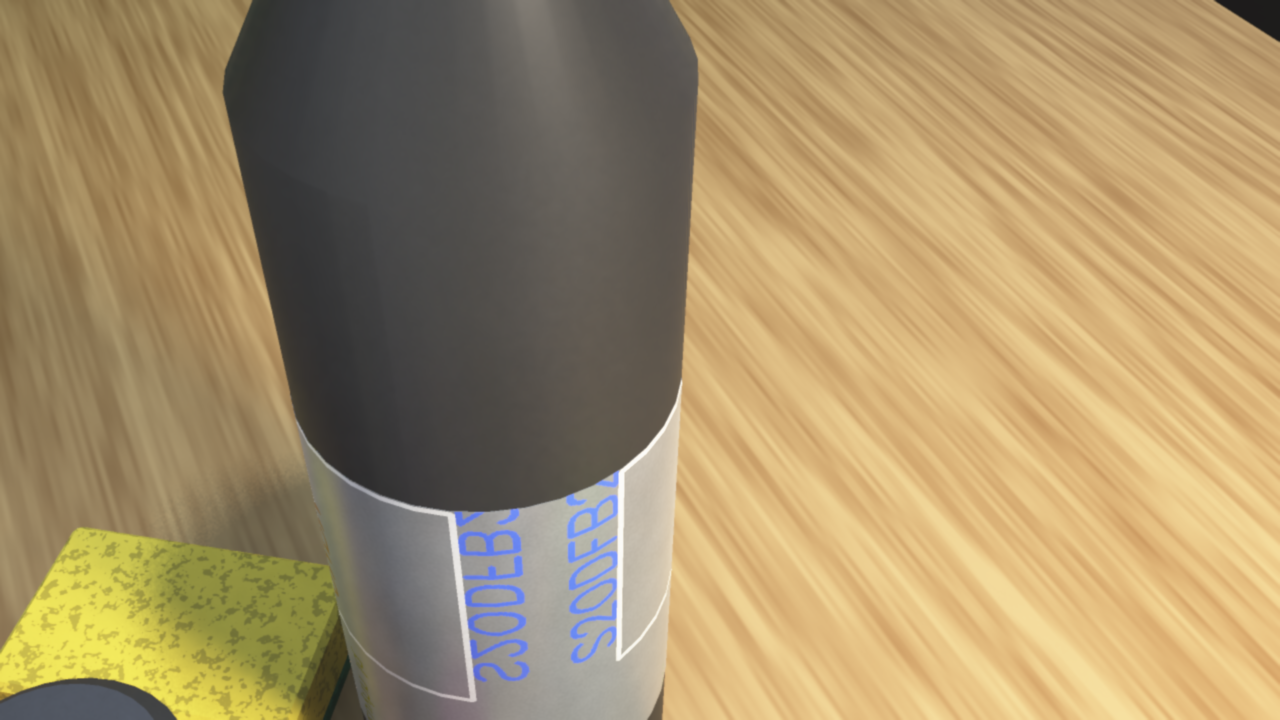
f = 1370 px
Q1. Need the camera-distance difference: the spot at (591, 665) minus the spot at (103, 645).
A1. -7.1 cm.

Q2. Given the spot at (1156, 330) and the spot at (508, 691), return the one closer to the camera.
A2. The spot at (508, 691).

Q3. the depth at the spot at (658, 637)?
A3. 35.6 cm.

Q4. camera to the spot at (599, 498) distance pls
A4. 28.8 cm.

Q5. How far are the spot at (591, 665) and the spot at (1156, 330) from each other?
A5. 32.6 cm.

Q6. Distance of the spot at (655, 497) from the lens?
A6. 30.9 cm.

